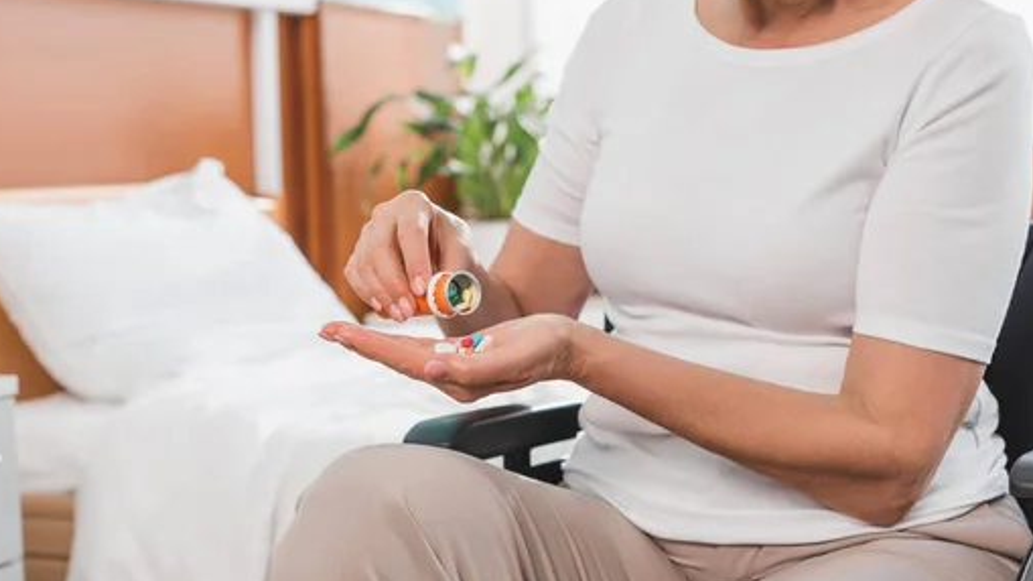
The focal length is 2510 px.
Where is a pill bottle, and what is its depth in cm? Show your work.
Position in the image: (449, 295)
Edges: (380, 313), (479, 285)
Apparent size = √((479 - 380)² + (313 - 285)²) = 103 px
Physical size ≈ 8.0 cm
Depth = focal length · physical size / apparent size = 2510 · 8.0 / 103 = 195.0 cm
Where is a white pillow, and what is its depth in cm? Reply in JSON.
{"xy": [147, 281], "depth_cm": 305.2}
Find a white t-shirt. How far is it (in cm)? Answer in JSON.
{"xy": [786, 228], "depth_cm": 194.0}
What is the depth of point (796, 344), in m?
1.961
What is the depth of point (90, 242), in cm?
302.4
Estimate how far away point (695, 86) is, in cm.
204.1
